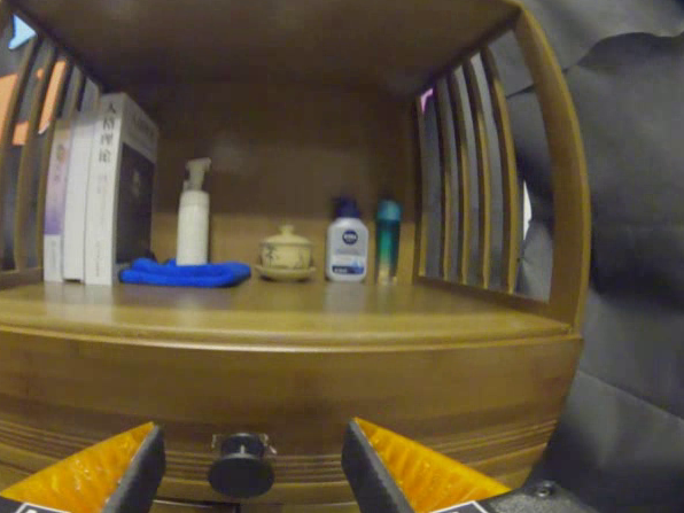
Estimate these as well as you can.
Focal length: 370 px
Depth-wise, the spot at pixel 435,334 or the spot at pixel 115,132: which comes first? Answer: the spot at pixel 435,334
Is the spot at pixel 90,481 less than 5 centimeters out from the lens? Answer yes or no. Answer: no
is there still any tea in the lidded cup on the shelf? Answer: Can't tell from the photo, since the lid is on and the inside is hidden.
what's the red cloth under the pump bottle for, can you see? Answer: The cloth is blue, not red.
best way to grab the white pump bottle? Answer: Grip it around the body with light force and keep it upright, staying off the pump head so it doesn't dispense.
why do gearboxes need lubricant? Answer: It cuts friction and wear between the gear teeth and helps carry heat away.
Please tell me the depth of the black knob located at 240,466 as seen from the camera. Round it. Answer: about 15 centimeters
